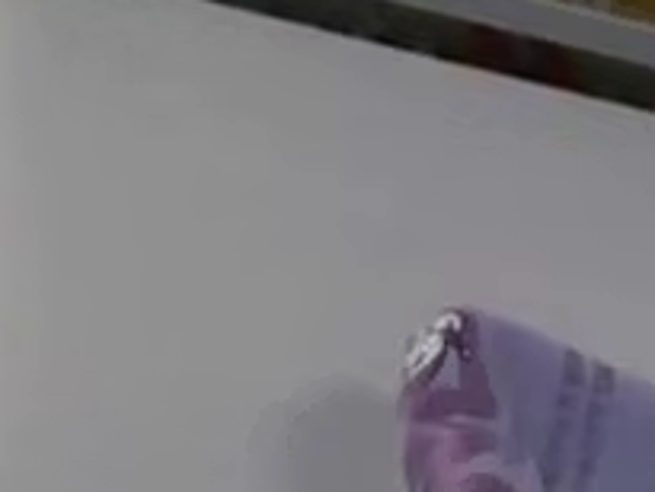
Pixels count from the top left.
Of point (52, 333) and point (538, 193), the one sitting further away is point (538, 193).
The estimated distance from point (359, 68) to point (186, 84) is 9.7 cm.
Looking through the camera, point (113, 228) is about 34.9 cm away.
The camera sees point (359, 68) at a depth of 52.0 cm.
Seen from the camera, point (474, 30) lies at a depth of 125.2 cm.
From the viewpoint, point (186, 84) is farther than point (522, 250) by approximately 7.4 cm.
